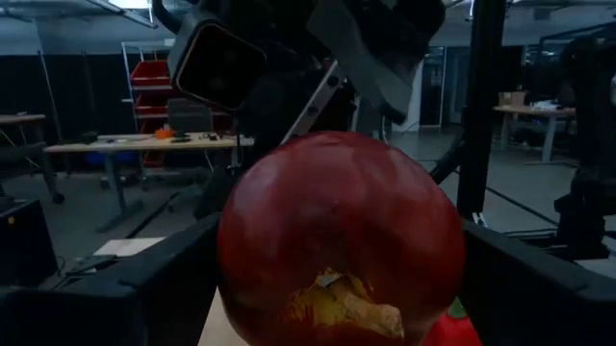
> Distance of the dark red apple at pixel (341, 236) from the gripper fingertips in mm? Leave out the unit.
39
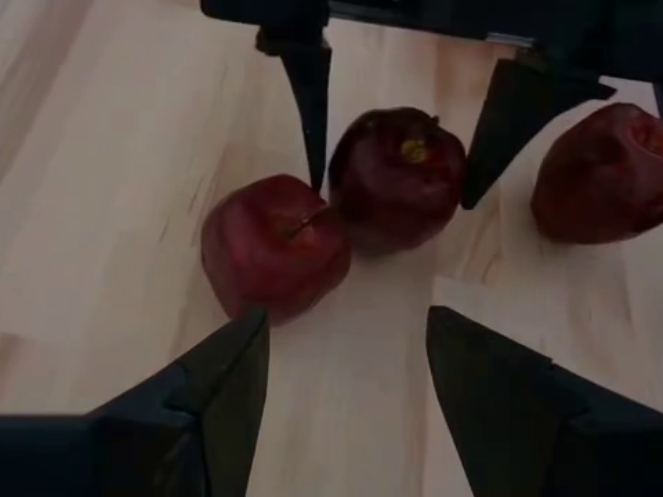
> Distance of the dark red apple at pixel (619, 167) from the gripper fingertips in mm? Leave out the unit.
203
